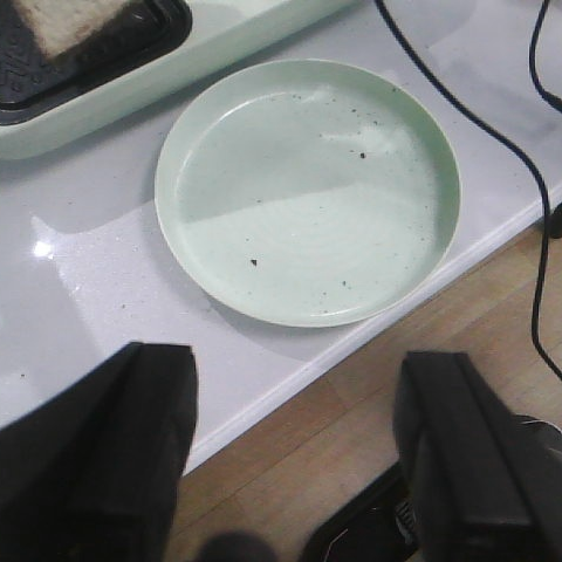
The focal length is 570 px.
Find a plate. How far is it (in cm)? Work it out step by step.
Location: (307, 180)
Edges: (156, 193), (459, 193)
Span in the image = 459 − 156 = 303 px
Physical span ≈ 18.4 cm
Depth = focal length × physical span ÷ span in the image = 570 × 18.4 ÷ 303 = 34.6 cm
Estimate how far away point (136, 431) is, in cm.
8.8
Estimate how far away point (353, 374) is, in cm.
107.0
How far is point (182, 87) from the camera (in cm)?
36.7
